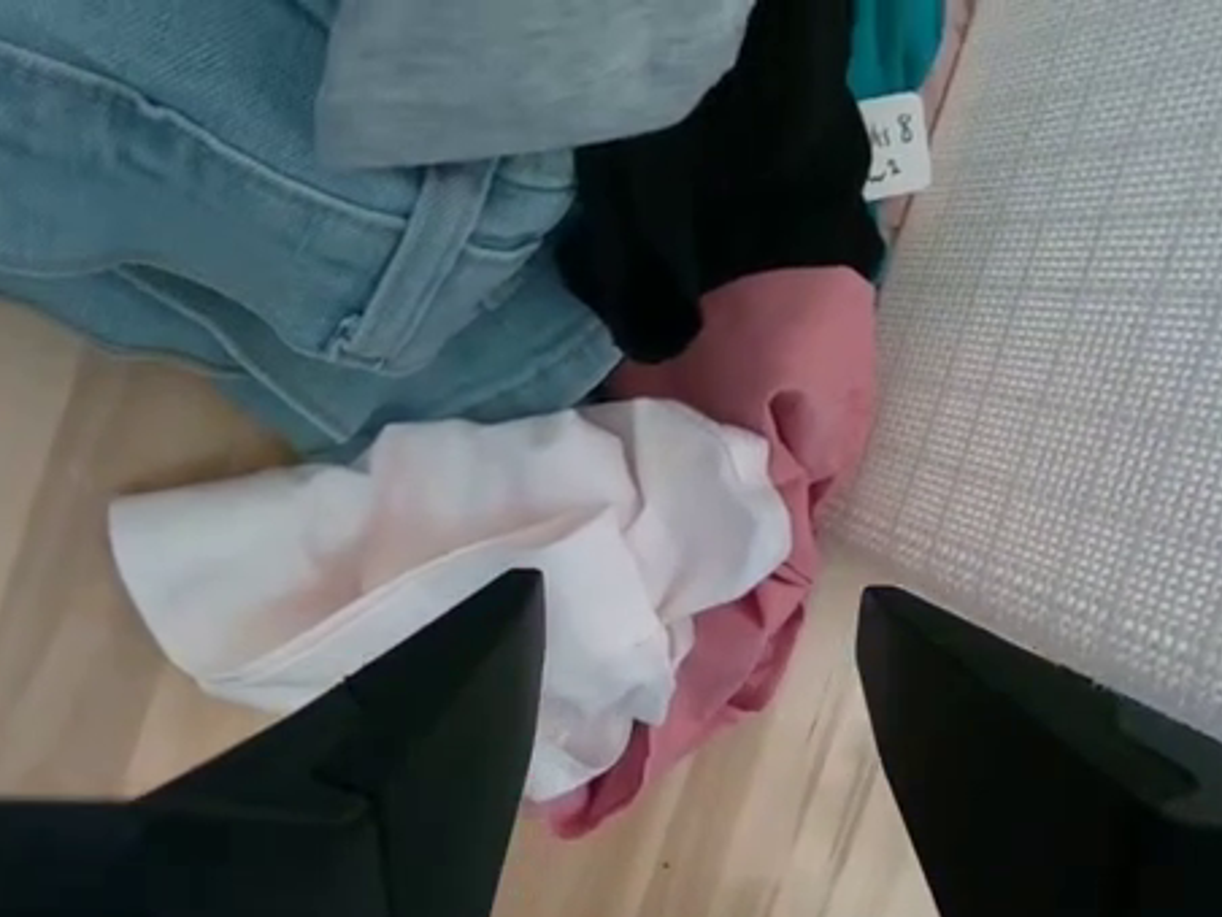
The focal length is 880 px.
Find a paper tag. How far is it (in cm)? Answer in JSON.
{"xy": [901, 174], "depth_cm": 32.3}
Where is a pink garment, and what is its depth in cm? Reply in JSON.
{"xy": [774, 369], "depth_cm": 26.3}
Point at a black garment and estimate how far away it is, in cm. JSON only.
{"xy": [720, 198], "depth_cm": 24.7}
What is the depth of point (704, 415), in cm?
26.7
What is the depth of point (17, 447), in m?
0.226
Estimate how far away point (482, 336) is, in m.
0.235
